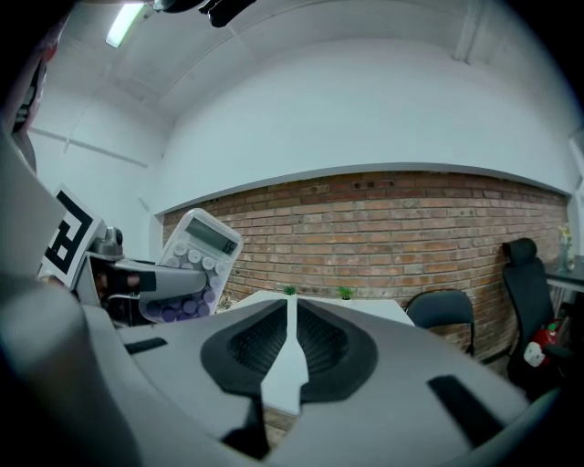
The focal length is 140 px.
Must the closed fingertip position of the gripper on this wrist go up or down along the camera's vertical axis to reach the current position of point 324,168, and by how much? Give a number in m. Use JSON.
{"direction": "up", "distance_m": 0.360}

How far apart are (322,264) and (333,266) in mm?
60

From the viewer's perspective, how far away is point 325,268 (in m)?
0.72

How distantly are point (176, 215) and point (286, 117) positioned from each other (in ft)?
5.09

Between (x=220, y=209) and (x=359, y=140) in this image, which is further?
(x=220, y=209)

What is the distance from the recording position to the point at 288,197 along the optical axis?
829 millimetres

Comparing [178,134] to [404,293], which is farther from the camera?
[178,134]

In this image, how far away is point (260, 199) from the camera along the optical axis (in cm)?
90.4

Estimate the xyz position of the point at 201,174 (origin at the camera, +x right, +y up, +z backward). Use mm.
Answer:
(-748, 474, -972)

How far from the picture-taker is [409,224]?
58.0 cm

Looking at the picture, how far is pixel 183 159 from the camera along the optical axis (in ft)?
3.74

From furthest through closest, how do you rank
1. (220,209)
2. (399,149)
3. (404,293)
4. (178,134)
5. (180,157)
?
1. (178,134)
2. (180,157)
3. (220,209)
4. (404,293)
5. (399,149)

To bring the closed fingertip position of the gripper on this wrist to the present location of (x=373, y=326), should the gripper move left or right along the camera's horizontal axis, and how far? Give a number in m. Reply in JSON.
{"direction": "right", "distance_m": 0.052}

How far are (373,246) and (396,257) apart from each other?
134mm

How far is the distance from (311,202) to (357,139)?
415mm

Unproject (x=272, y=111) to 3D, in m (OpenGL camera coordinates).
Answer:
(-0.132, 0.822, -0.760)

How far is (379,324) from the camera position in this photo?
0.06m

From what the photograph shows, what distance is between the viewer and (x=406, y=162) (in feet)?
1.59

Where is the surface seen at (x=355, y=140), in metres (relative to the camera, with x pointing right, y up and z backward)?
(0.313, 0.447, -0.568)

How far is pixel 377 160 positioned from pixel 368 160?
0.04m

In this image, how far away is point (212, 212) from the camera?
1.08 meters

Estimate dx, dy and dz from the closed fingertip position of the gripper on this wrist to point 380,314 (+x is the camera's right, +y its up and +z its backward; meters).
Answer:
(0.382, -0.294, -0.362)

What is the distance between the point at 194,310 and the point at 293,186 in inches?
31.46

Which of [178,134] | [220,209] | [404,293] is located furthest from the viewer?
[178,134]

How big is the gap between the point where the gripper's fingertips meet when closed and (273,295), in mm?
732

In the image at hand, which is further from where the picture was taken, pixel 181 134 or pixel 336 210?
pixel 181 134

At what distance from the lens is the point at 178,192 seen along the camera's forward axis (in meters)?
1.11
